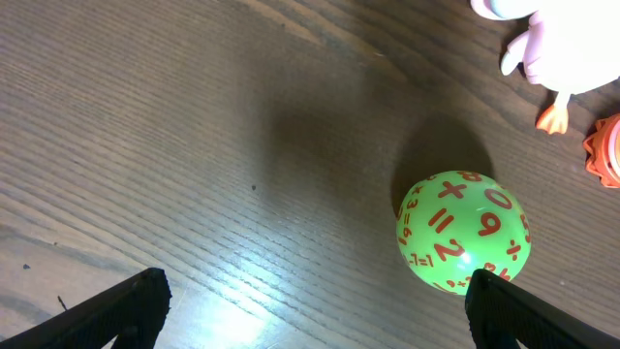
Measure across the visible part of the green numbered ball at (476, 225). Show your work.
Real span ≈ 6.2 cm
Opposite edges: (400, 250), (523, 211)
Span in pixels = √((523 - 400)² + (250 - 211)²) = 129 px
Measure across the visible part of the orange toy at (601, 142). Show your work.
Real span ≈ 4.0 cm
Opposite edges: (601, 120), (601, 181)
Span in pixels = 181 - 120 = 61 px
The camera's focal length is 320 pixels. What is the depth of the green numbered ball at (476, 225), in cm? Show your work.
Distance = focal length × real span / span in pixels = 320 × 6.2 / 129 = 15.4 cm
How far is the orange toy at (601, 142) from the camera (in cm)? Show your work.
Distance = focal length × real span / span in pixels = 320 × 4.0 / 61 = 21.0 cm
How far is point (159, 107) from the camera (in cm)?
20.6
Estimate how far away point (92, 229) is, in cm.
20.5
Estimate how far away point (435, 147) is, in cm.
20.8
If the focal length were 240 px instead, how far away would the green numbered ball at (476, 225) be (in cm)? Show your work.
Distance = focal length × real span / span in pixels = 240 × 6.2 / 129 = 11.5 cm
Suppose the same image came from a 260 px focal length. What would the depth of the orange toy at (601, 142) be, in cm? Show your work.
Distance = focal length × real span / span in pixels = 260 × 4.0 / 61 = 17.0 cm
